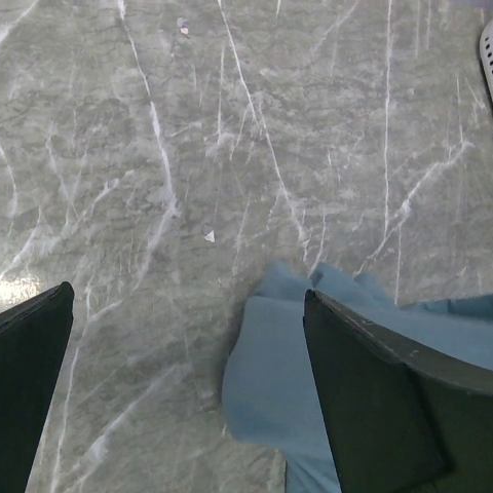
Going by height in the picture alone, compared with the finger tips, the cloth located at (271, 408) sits lower.
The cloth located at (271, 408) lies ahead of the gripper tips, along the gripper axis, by 0.8 inches.
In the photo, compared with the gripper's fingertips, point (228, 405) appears lower.
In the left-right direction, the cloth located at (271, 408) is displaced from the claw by 2.3 inches to the right.
